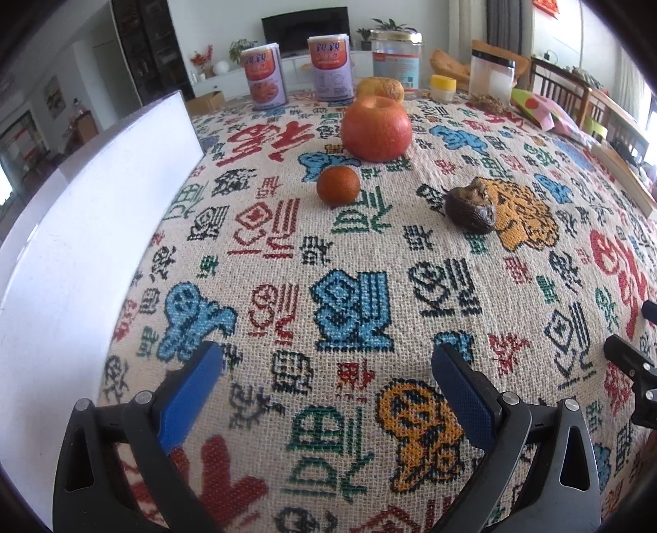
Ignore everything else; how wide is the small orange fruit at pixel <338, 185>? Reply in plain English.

The real-world width of the small orange fruit at pixel <338, 185> is close to 32 mm.

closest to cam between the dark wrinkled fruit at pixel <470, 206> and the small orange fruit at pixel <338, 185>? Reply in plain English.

Of the dark wrinkled fruit at pixel <470, 206> and the small orange fruit at pixel <338, 185>, the lower depth value goes to the dark wrinkled fruit.

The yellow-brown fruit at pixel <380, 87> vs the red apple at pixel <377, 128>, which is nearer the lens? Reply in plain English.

From the camera's viewpoint, the closer of the yellow-brown fruit at pixel <380, 87> and the red apple at pixel <377, 128> is the red apple.

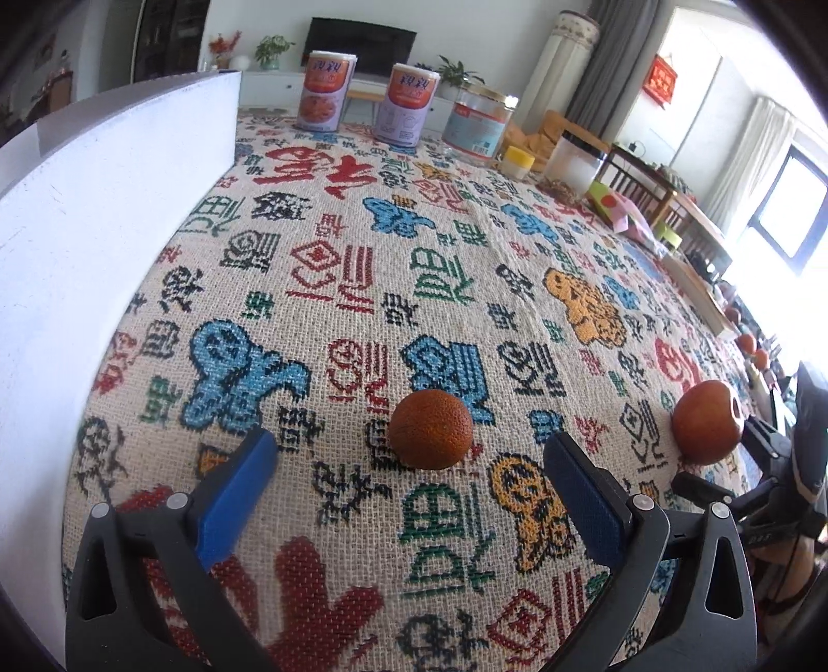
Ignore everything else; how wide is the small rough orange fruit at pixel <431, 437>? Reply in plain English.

The real-world width of the small rough orange fruit at pixel <431, 437> is close to 32 mm.

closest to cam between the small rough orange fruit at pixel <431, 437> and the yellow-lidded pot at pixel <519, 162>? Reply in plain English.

Of the small rough orange fruit at pixel <431, 437> and the yellow-lidded pot at pixel <519, 162>, the lower depth value goes to the small rough orange fruit.

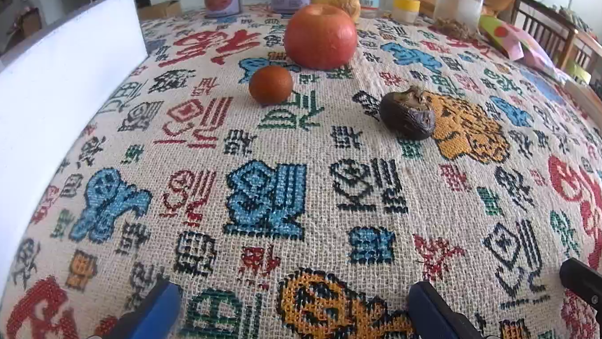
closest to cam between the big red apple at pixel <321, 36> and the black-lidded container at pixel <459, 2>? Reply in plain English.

Of the big red apple at pixel <321, 36> and the black-lidded container at pixel <459, 2>, the lower depth value goes to the big red apple.

